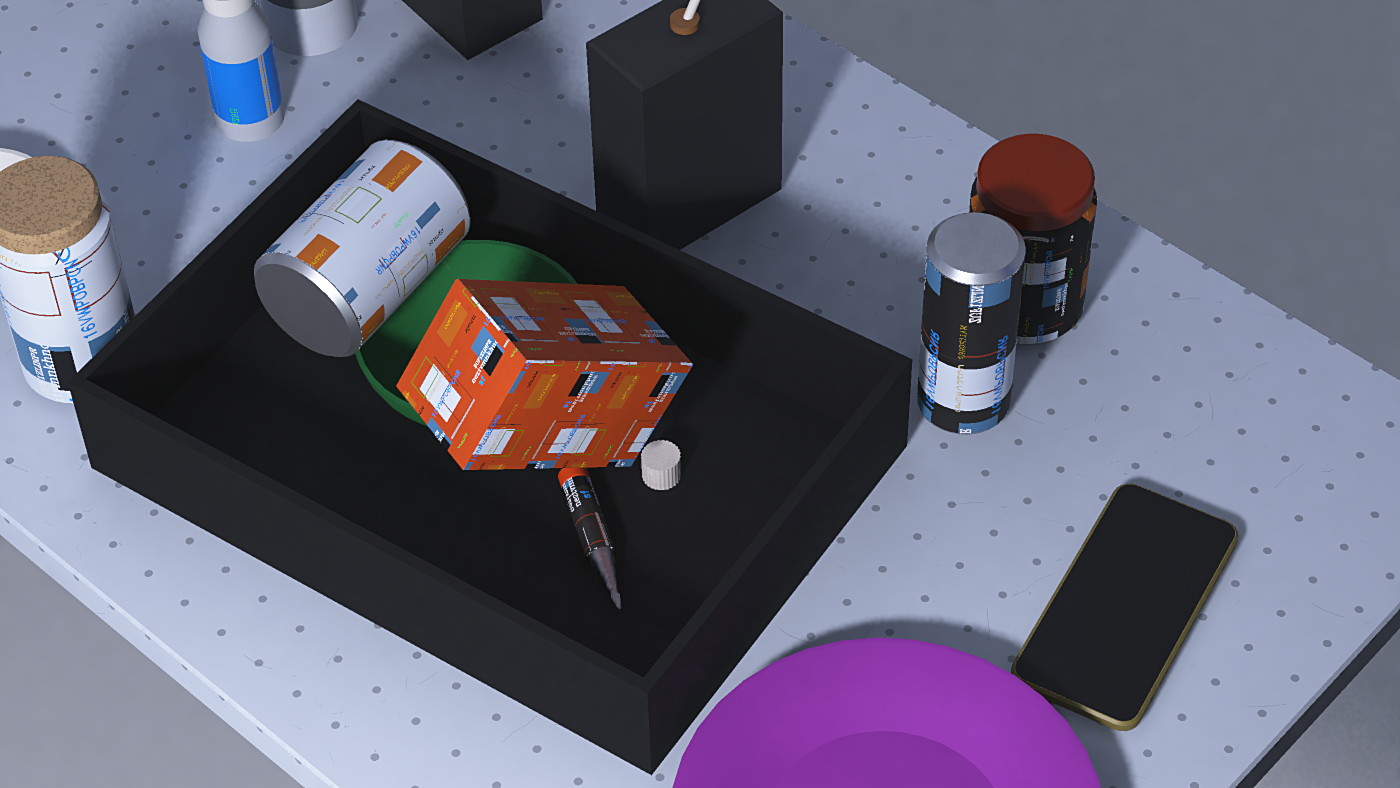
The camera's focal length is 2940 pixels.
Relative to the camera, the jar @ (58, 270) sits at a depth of 160 cm.
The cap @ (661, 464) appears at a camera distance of 163 cm.
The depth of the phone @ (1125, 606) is 158 cm.
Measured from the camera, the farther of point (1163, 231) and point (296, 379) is point (1163, 231).
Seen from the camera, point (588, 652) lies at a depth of 148 cm.
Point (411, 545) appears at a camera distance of 162 cm.
